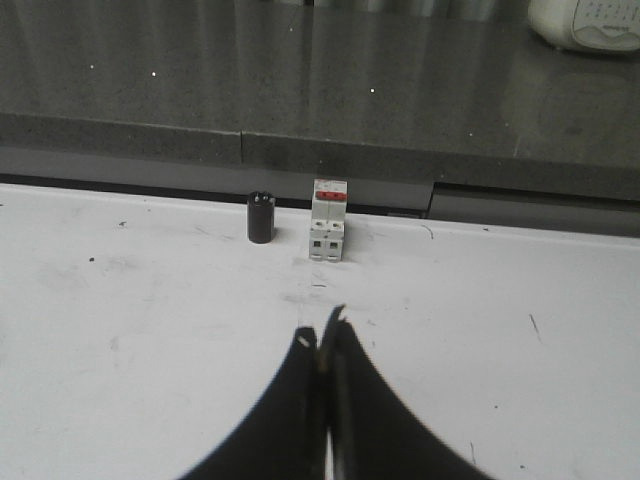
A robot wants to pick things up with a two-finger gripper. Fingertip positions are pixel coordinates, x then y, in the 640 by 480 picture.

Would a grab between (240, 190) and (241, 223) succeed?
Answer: No

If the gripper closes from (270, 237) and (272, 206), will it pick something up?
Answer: Yes

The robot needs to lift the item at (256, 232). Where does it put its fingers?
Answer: [[238, 220], [283, 221]]

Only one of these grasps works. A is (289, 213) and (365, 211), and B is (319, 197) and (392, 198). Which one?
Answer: A

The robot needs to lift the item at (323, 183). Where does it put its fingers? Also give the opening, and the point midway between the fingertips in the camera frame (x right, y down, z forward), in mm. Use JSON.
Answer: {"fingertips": [[301, 211], [354, 216]], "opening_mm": 56, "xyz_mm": [12, -16, 525]}

